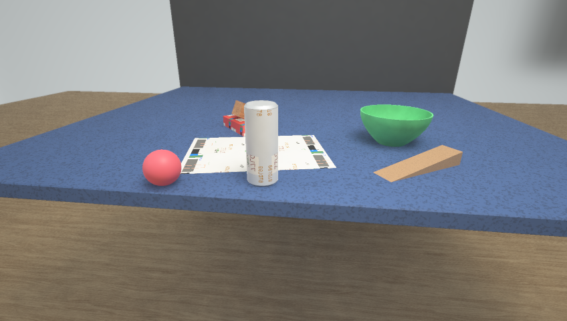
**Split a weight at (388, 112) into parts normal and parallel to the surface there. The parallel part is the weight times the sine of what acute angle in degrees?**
70

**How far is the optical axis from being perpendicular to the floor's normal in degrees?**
22

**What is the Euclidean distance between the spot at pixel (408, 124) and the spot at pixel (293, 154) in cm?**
25

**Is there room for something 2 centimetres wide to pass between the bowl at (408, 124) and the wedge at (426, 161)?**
Yes

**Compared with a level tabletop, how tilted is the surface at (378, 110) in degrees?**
77

